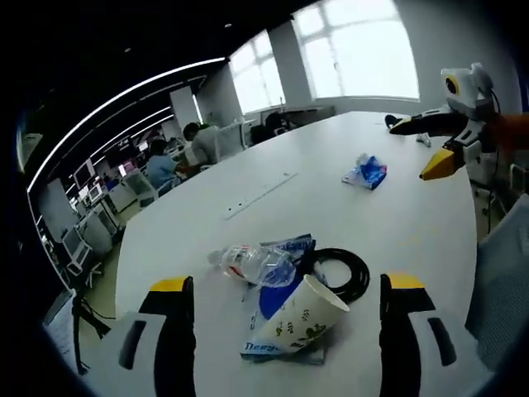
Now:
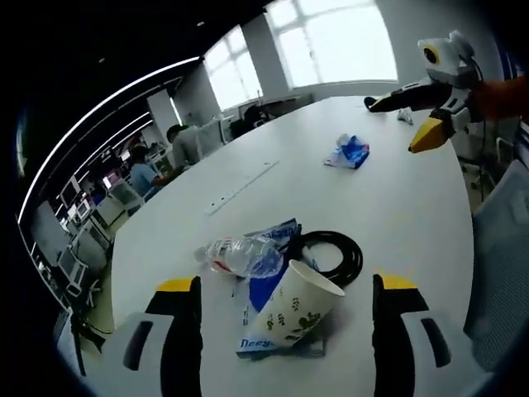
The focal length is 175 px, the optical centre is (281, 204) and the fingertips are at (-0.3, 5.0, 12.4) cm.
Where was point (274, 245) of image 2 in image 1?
[288, 257]
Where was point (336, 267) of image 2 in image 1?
[344, 284]
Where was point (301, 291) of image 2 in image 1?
[312, 304]
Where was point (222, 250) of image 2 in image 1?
[238, 256]
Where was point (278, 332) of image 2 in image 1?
[285, 339]
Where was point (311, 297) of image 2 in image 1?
[320, 310]
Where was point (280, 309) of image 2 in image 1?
[290, 318]
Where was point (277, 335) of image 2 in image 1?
[284, 341]
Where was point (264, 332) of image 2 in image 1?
[272, 338]
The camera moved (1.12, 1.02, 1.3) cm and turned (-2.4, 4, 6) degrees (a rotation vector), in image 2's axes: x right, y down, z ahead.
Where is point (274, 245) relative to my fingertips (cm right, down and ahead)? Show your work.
In image 1: (288, 257)
Lens distortion: small
With the camera's turn undone = (288, 257) rotated by (2.4, -4, -6) degrees = (281, 249)
Disparity in x = 281 - 274 = 7 px, too small to triangulate
Depth: about 26.7 cm
Right of the camera: about -1.2 cm
Down from the camera: about 6.4 cm
Offset = (right, down, depth) - fingertips = (-1.2, 6.4, 26.7) - (-0.3, 5.0, 12.4) = (-0.9, 1.4, 14.3) cm
If I closed now, would that point be between the fingertips? no
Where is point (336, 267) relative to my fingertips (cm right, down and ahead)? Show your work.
In image 1: (344, 284)
Lens distortion: too large to triangulate
Depth: about 22.3 cm
Right of the camera: about 7.6 cm
Down from the camera: about 8.8 cm
Offset = (right, down, depth) - fingertips = (7.6, 8.8, 22.3) - (-0.3, 5.0, 12.4) = (7.9, 3.8, 9.9) cm
If I closed now, would that point be between the fingertips? no
